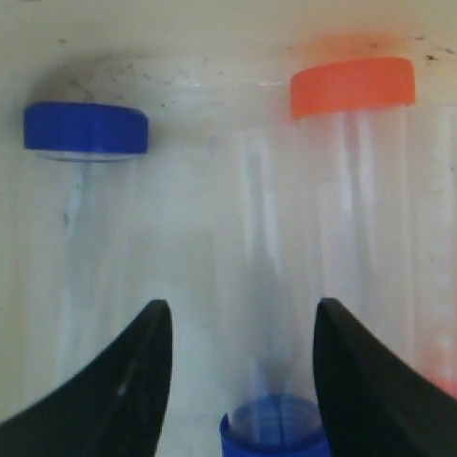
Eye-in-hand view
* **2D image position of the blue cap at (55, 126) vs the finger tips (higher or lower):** Higher.
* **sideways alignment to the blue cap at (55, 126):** 4.9 cm to the left.
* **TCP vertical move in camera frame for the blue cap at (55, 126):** Up.
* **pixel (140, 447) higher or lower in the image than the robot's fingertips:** Lower.
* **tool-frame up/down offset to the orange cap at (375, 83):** 5.9 cm up.
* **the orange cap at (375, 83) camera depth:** 13.1 cm.
